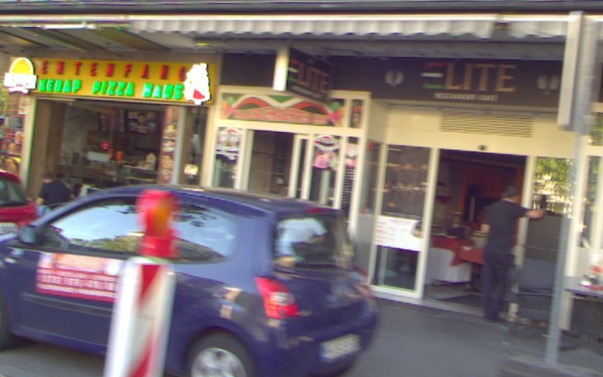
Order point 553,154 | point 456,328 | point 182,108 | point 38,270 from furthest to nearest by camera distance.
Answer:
1. point 182,108
2. point 553,154
3. point 456,328
4. point 38,270

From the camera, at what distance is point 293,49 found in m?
10.4

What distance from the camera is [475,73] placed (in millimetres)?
10335

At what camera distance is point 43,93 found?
583 inches

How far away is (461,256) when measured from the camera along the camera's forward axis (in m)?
13.6

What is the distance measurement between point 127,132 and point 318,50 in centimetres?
819

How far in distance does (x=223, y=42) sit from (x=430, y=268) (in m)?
4.76

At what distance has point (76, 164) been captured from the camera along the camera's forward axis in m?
20.1

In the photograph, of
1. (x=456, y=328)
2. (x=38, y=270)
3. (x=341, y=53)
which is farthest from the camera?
(x=341, y=53)

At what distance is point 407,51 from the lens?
1056cm

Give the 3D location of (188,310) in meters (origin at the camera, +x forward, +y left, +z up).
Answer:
(5.19, 0.76, -0.80)

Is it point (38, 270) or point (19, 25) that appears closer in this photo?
point (38, 270)

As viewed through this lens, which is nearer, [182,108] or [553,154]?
[553,154]

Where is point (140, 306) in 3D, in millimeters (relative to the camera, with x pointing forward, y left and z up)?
(5481, 1128, -803)

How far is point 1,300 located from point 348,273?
2.79 m

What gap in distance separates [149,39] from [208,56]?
3.25 feet

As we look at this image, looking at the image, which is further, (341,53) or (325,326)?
(341,53)

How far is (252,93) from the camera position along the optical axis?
12.3 meters

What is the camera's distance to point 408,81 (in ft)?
35.7

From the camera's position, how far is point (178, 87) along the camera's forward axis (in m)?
13.1

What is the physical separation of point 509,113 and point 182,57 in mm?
5623

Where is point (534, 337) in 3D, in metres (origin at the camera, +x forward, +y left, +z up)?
(9.07, -2.85, -1.75)

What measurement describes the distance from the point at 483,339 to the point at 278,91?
417 cm
